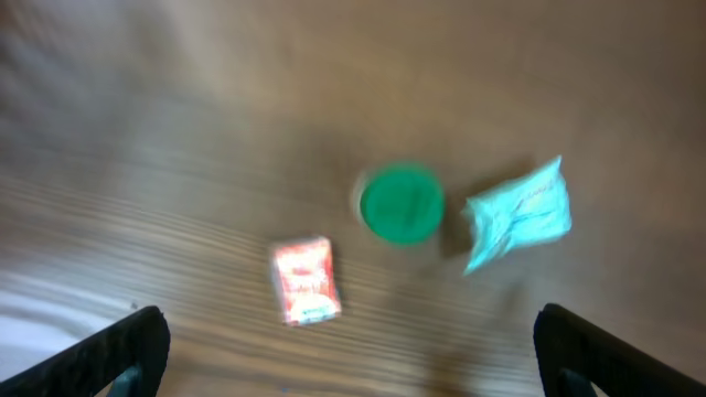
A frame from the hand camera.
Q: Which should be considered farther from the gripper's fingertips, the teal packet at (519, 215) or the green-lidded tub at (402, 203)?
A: teal packet
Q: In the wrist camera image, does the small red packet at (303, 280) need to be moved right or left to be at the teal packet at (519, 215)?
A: right
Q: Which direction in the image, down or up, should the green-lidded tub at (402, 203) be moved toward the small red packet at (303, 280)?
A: down
